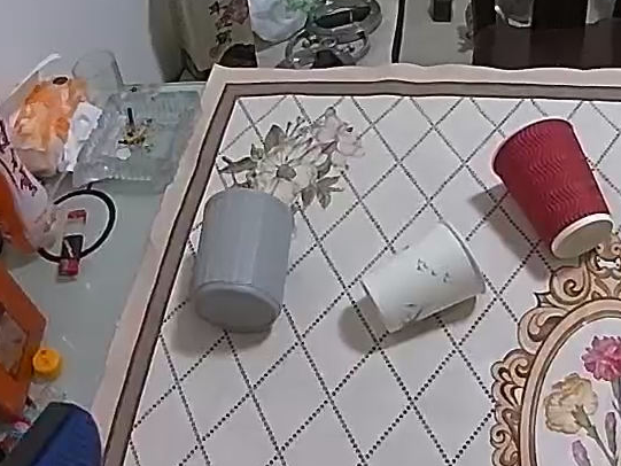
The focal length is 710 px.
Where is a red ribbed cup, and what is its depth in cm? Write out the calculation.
Location: (542, 165)
Opposite edges: (523, 128), (585, 252)
Size in pixels = sqrt((585 - 523)^2 + (252 - 128)^2) = 139 px
Actual size: about 12.5 cm
Depth = focal length * actual size / size in pixels = 710 * 12.5 / 139 = 63.8 cm
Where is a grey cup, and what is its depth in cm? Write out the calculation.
Location: (242, 254)
Opposite edges: (230, 330), (254, 189)
Size in pixels = sqrt((254 - 230)^2 + (330 - 189)^2) = 143 px
Actual size: about 12.3 cm
Depth = focal length * actual size / size in pixels = 710 * 12.3 / 143 = 61.1 cm
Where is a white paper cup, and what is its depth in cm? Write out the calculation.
Location: (434, 274)
Opposite edges: (375, 314), (468, 252)
Size in pixels = sqrt((468 - 375)^2 + (314 - 252)^2) = 112 px
Actual size: about 9.0 cm
Depth = focal length * actual size / size in pixels = 710 * 9.0 / 112 = 57.1 cm
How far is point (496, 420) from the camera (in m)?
0.540
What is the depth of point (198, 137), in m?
0.780
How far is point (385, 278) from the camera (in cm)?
57.2
